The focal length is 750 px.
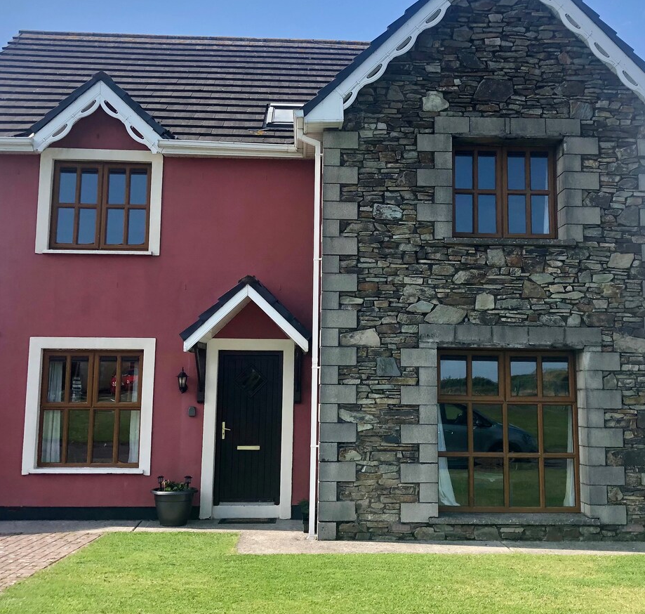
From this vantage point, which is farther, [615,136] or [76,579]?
[615,136]

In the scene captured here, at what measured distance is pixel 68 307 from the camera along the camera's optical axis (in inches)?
458

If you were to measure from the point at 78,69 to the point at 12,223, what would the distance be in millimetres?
3877

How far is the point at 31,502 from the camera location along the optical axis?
1134 cm

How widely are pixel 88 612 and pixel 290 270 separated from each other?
646 cm

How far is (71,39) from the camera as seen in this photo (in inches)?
585

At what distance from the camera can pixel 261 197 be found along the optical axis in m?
12.0

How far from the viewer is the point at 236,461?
1158 centimetres

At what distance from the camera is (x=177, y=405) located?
37.8ft

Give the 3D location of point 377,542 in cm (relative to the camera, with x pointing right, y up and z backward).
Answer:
(71, -301, -971)

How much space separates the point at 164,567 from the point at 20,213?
638 cm

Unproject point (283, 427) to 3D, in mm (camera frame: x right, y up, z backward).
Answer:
(-602, -1837, -11530)

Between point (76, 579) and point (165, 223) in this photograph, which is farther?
point (165, 223)

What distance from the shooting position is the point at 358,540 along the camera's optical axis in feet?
32.0

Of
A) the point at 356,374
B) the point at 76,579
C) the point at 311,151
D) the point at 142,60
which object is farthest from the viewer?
the point at 142,60

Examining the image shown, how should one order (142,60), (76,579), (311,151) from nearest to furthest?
(76,579), (311,151), (142,60)

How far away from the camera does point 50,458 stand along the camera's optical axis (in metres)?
11.5

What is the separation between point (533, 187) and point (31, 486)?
863 cm

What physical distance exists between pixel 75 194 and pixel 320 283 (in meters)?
4.46

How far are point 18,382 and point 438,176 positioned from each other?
23.0 ft

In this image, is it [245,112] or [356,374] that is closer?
[356,374]

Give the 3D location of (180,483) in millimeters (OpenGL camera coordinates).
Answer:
(-2101, -2596, -11134)

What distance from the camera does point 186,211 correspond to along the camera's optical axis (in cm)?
1190
